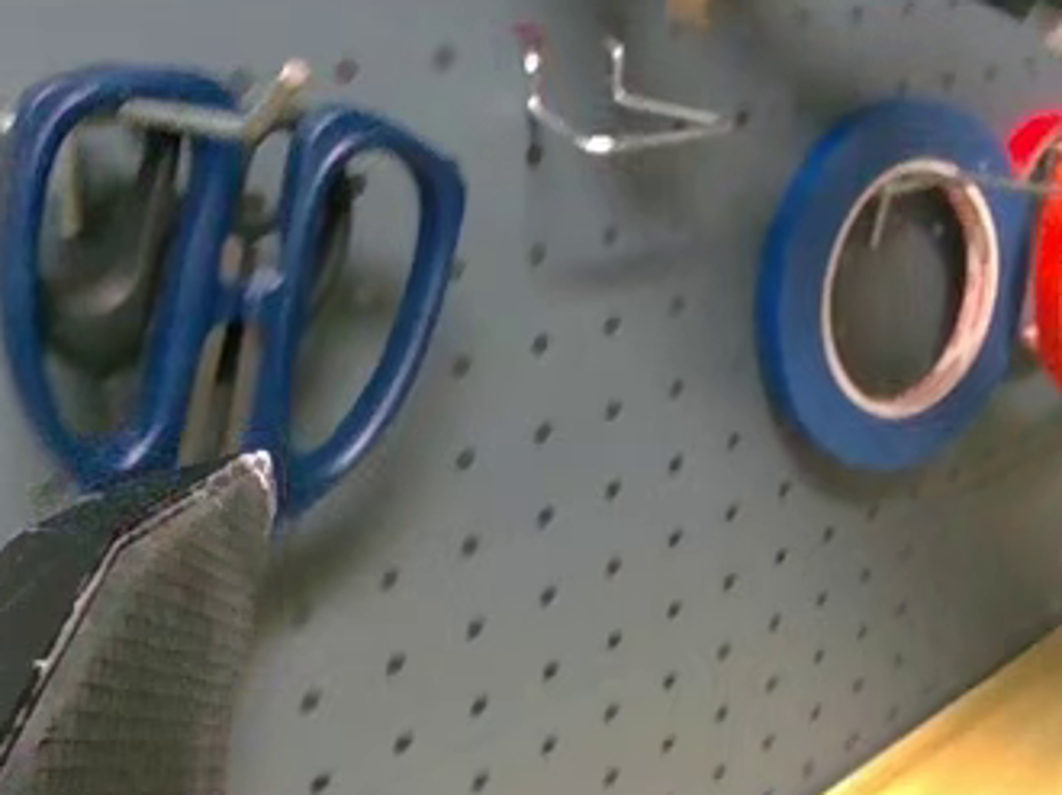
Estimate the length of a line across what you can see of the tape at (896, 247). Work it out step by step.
Real size ~ 11.3 cm
Edges: (857, 469), (922, 101)
Size in pixels = sqrt((922 - 857)**2 + (469 - 101)**2) = 374 px
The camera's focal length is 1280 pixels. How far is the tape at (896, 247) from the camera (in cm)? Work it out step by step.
Depth = focal length * real size / size in pixels = 1280 * 11.3 / 374 = 38.7 cm
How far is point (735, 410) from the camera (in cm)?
37.5
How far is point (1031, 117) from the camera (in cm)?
43.4
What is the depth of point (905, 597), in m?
0.47
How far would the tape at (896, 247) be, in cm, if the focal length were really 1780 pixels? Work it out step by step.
Depth = focal length * real size / size in pixels = 1780 * 11.3 / 374 = 53.8 cm
